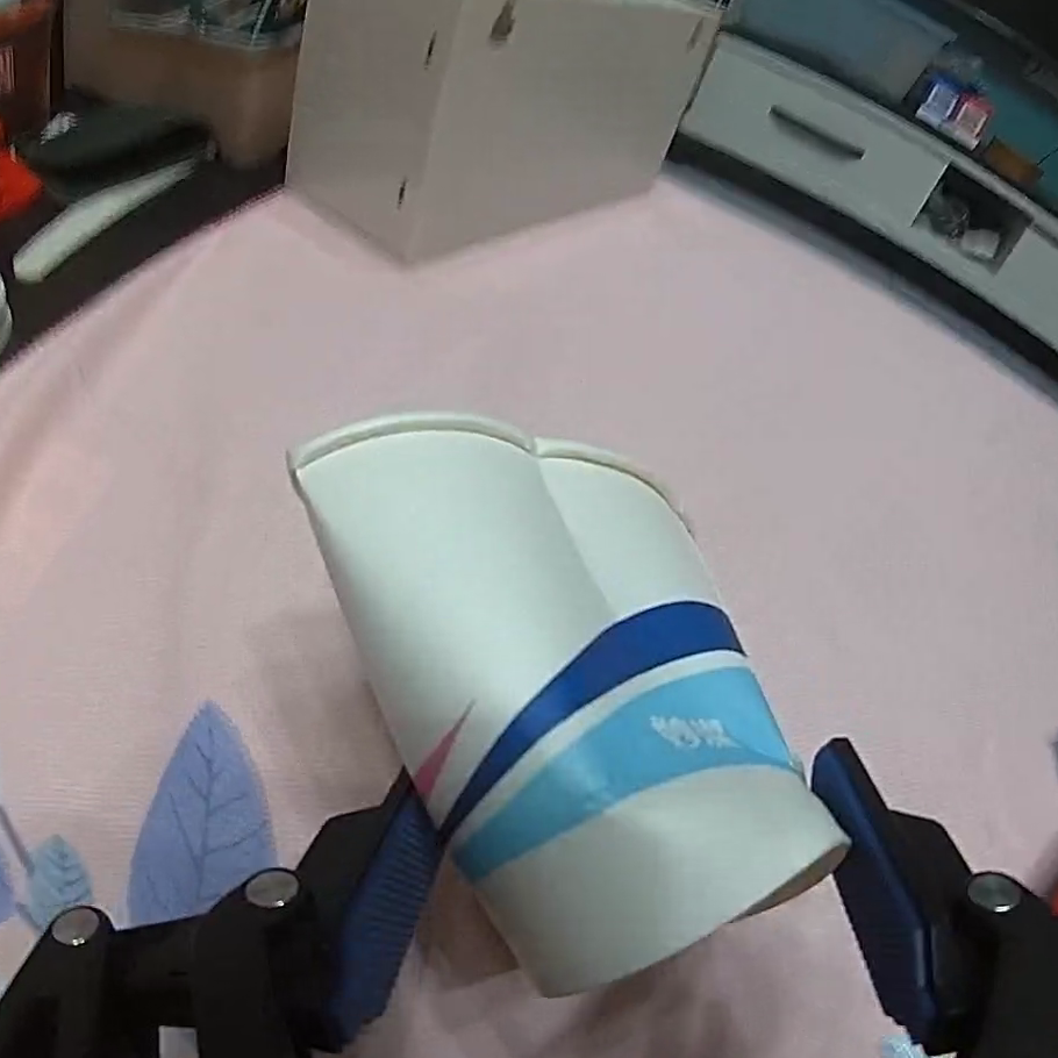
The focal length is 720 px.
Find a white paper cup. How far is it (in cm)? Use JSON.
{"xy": [585, 730], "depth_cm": 8.7}
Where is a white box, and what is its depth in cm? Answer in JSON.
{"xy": [469, 100], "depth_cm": 21.1}
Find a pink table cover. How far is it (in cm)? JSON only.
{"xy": [68, 662], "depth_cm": 12.8}
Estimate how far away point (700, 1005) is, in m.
0.14
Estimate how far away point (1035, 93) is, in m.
1.31
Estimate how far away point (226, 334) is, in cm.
20.4
